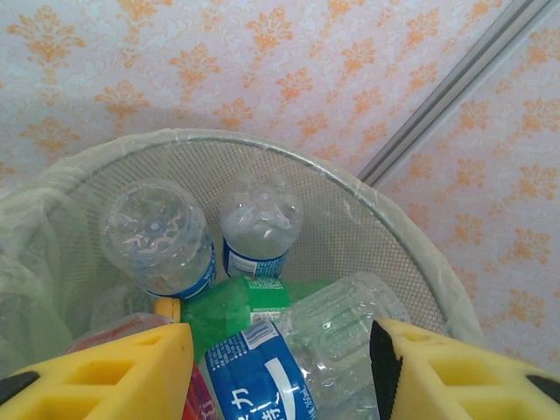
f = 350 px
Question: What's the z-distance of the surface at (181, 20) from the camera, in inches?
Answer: 13.8

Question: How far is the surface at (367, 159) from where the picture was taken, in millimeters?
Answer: 700

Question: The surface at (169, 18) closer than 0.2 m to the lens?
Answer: No.

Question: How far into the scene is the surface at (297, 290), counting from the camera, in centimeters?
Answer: 26.0

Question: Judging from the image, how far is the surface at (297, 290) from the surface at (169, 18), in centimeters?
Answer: 29.4

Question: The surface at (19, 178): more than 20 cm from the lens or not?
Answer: Yes.

